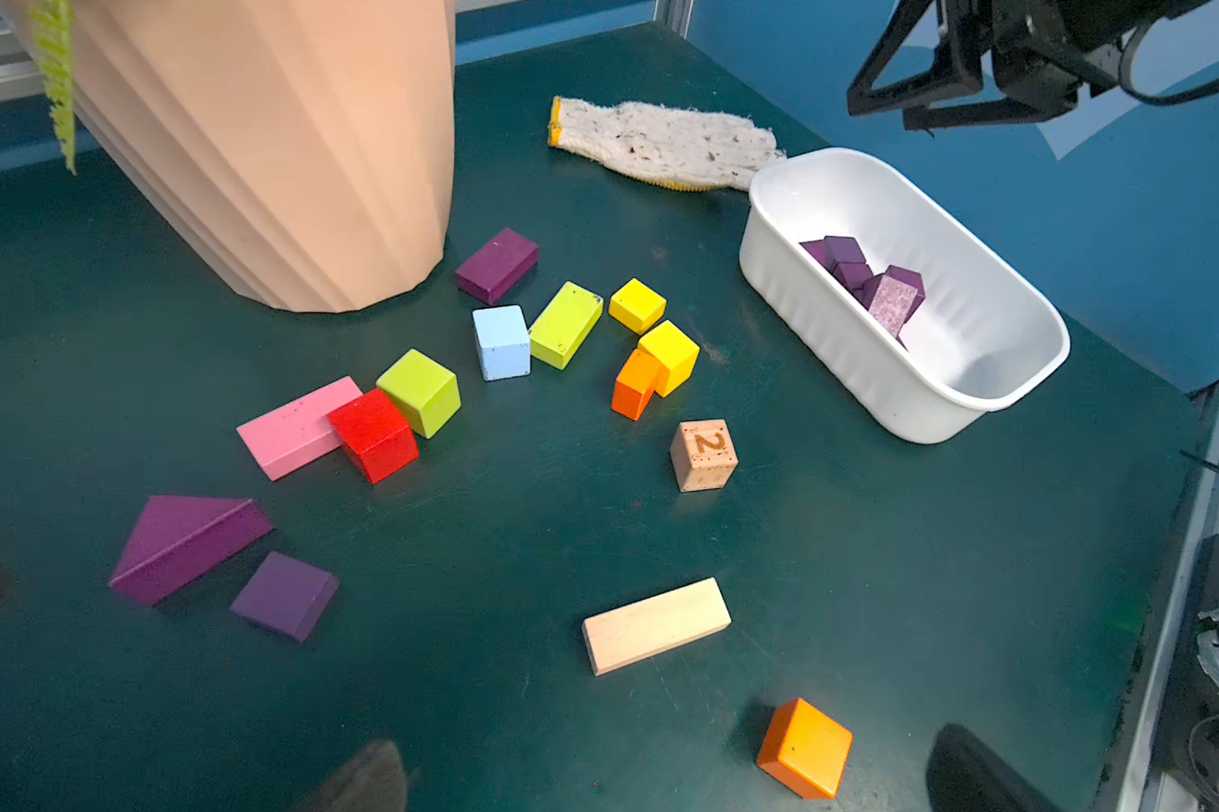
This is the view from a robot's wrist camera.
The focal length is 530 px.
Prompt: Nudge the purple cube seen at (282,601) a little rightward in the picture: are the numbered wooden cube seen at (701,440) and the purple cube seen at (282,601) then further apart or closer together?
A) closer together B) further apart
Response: A)

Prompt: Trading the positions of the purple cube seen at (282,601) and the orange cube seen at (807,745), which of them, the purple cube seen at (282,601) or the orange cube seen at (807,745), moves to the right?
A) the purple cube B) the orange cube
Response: A)

